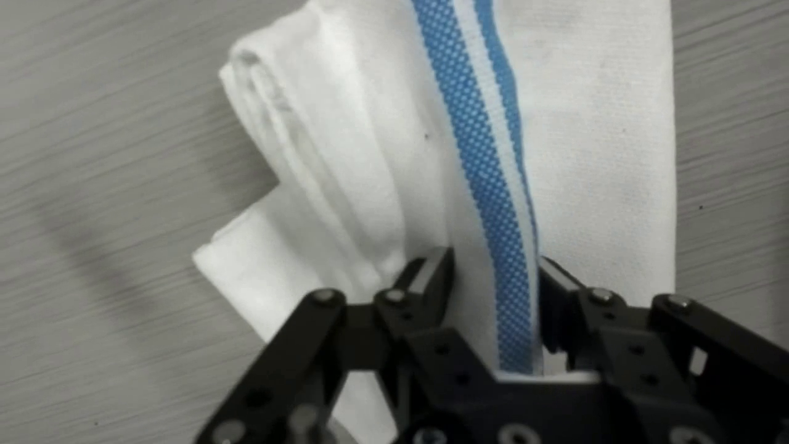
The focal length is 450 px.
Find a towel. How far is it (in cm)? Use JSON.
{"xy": [458, 121], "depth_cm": 12.6}
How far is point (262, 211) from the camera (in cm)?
16.9
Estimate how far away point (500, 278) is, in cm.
13.6
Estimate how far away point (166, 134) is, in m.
0.17
